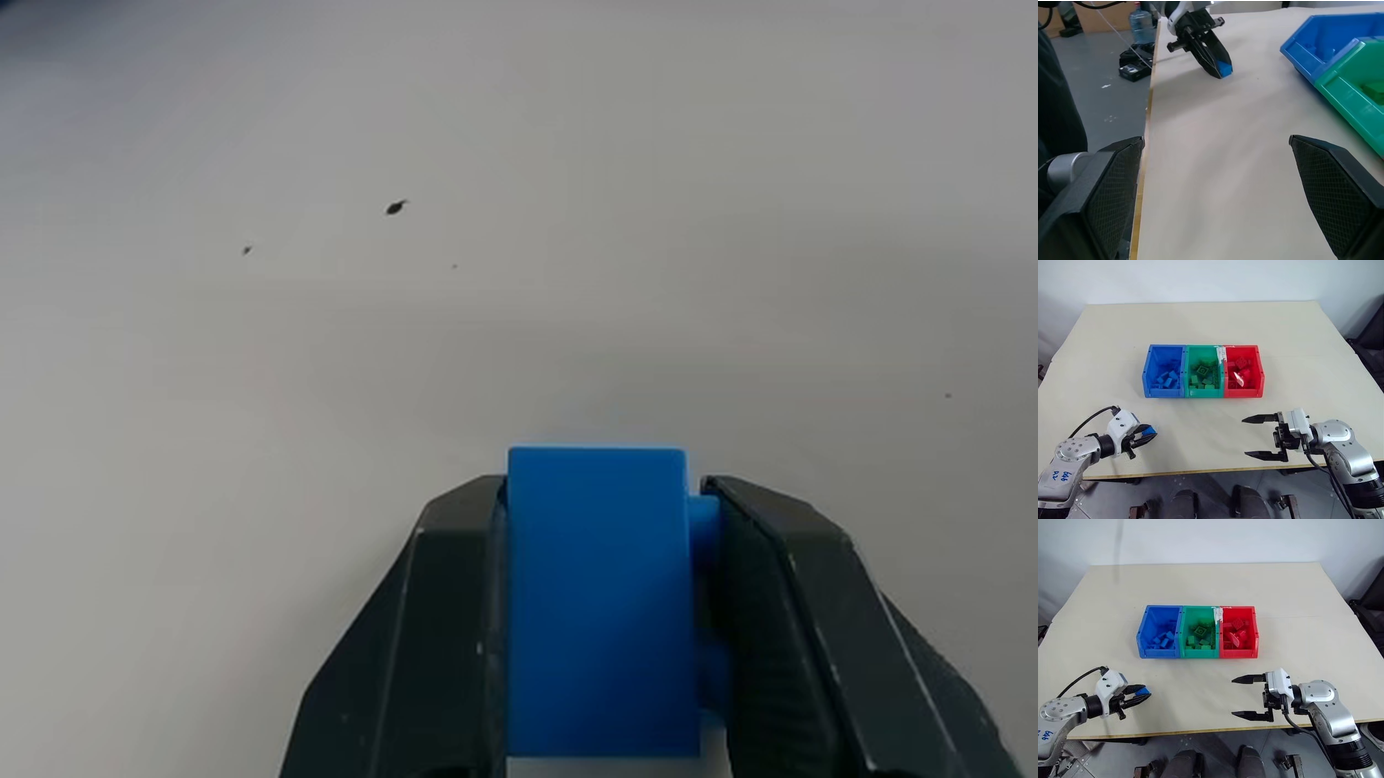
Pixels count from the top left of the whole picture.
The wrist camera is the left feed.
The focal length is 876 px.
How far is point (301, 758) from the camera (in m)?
0.060
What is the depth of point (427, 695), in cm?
6.3
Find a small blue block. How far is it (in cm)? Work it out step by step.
Location: (599, 597)
Edge pixels: (614, 446), (617, 756)
Size in pixels = sqrt((617 - 614)^2 + (756 - 446)^2) = 310 px
Actual size: about 3.0 cm
Distance = focal length * actual size / size in pixels = 876 * 3.0 / 310 = 8.5 cm
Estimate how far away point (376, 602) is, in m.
0.070
